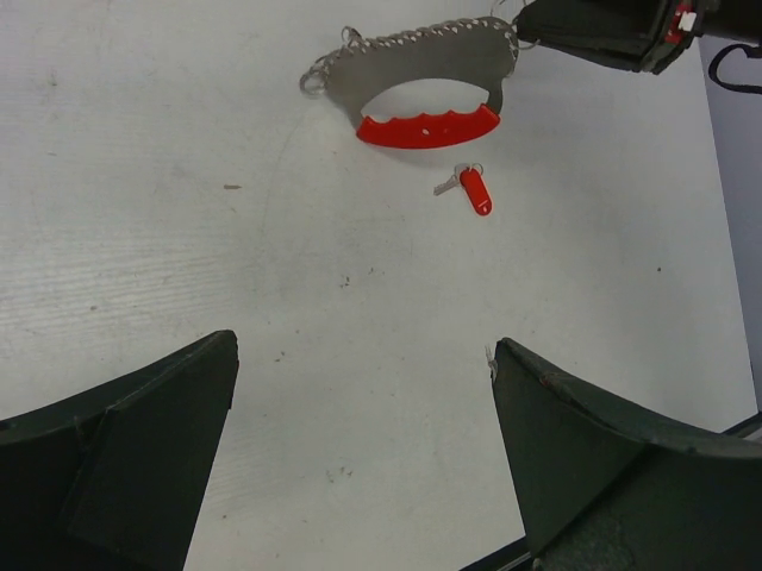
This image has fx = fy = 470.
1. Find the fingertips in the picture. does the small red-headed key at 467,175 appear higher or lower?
higher
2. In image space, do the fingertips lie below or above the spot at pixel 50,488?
above
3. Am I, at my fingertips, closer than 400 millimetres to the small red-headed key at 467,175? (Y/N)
Y
